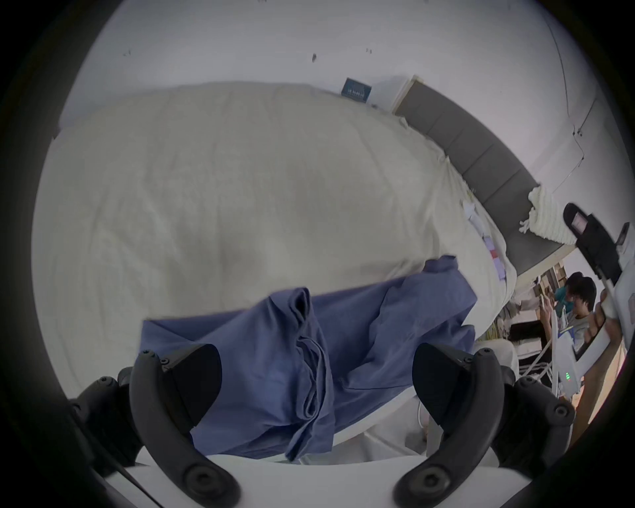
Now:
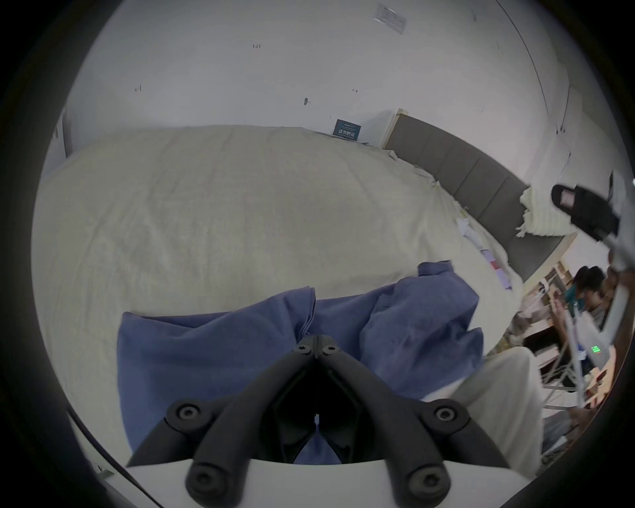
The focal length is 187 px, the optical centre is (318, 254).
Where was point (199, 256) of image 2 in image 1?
[211, 246]
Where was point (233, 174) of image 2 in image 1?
[238, 143]
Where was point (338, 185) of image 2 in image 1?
[349, 157]
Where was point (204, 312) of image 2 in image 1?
[224, 307]
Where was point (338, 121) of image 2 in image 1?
[348, 80]
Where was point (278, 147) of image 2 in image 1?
[285, 109]
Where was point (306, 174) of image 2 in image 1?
[316, 144]
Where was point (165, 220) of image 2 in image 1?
[168, 204]
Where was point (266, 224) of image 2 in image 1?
[277, 205]
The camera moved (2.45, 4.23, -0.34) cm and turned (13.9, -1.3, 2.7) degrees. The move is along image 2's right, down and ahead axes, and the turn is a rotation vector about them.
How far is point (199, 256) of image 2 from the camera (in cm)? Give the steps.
Same point in image 1: (211, 246)
Lens distortion: too large to triangulate
Depth by eye ≈ 20.3 cm
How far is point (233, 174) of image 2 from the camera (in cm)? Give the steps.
Same point in image 1: (238, 143)
Lens distortion: too large to triangulate
Depth by eye ≈ 34.8 cm
